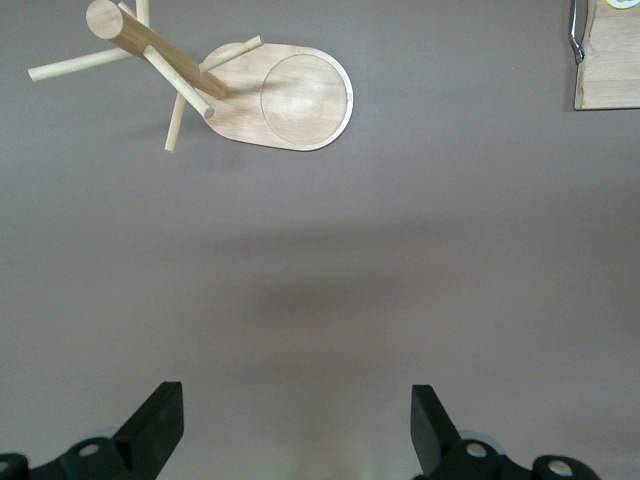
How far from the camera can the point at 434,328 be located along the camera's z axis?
61.2 centimetres

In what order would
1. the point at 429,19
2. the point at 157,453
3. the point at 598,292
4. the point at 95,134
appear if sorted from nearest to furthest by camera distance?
the point at 157,453, the point at 429,19, the point at 95,134, the point at 598,292

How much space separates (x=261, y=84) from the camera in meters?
0.523

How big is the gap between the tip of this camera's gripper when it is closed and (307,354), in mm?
473

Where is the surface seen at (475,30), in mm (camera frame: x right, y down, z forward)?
(203, -285, 513)

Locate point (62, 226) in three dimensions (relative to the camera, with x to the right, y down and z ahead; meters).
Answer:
(-0.389, -0.026, 0.574)

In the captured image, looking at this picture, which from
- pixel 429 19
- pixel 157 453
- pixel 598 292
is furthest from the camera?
pixel 598 292

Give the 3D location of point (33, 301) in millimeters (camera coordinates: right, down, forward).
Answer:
(-453, 90, 601)

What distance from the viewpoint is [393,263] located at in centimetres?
58.7

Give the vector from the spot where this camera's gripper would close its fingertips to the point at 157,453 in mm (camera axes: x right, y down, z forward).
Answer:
(-45, 7, -36)

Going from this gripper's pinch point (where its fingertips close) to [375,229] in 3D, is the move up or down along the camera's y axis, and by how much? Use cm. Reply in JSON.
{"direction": "up", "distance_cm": 8.4}

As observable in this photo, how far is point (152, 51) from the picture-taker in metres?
0.290

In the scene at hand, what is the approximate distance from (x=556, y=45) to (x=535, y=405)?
55.5cm

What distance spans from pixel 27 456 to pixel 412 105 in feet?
2.811

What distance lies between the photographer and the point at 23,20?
509 millimetres

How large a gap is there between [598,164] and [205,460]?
0.786m

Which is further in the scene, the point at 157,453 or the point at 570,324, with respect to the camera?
the point at 570,324

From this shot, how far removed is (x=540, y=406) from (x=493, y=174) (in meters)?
0.401

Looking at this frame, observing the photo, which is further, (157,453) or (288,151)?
(288,151)

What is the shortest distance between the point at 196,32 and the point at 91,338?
1.607 ft

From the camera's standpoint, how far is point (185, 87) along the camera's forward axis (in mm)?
285

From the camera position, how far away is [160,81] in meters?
0.528

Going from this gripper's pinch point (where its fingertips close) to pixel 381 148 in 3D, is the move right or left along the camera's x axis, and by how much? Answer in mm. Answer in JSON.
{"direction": "right", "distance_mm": 93}

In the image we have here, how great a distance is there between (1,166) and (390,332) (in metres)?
0.625

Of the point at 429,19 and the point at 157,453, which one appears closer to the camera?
the point at 157,453

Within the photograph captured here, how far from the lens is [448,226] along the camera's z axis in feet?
1.883

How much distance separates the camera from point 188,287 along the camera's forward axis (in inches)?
23.49
